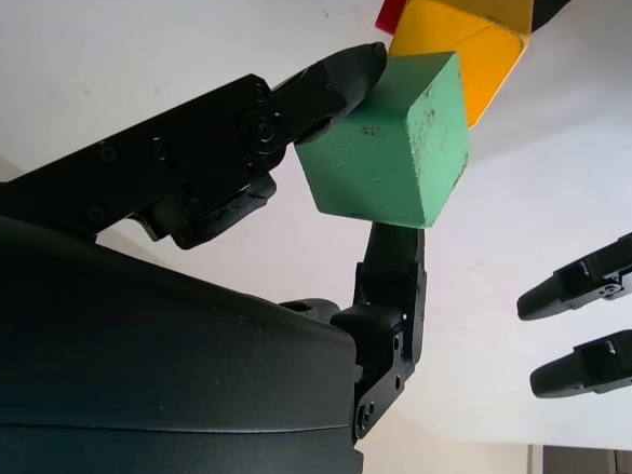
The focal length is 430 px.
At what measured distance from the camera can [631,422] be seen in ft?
1.67

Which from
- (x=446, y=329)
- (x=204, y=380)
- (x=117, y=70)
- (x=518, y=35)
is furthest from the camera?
(x=446, y=329)

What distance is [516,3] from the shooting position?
0.16m

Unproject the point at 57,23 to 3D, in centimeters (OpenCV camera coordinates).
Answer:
(-21.2, -17.6, 34.4)

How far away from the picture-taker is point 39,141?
474mm

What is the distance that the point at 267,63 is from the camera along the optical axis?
312 millimetres

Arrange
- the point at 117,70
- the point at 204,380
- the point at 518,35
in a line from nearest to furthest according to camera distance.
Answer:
the point at 204,380 → the point at 518,35 → the point at 117,70

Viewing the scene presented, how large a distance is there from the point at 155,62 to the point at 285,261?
9.83 inches

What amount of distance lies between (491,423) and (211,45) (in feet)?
2.12

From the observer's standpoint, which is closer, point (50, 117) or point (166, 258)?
point (50, 117)

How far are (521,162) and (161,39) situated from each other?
0.938 ft

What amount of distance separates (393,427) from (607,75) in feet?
1.95

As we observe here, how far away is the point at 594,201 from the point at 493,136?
3.55 inches

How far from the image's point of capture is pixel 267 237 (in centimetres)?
47.5

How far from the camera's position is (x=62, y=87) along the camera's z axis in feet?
1.30

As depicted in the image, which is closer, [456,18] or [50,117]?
[456,18]

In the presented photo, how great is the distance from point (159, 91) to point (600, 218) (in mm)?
369

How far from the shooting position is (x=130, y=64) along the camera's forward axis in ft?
1.16

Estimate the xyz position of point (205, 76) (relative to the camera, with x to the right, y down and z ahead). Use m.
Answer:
(-0.088, -0.129, 0.338)

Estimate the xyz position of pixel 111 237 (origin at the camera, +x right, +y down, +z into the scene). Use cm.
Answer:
(-26.0, 0.0, 54.1)

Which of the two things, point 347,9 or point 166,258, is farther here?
point 166,258

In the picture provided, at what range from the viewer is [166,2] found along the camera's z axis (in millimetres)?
301

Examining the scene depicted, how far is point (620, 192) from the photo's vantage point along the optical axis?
29.0 cm
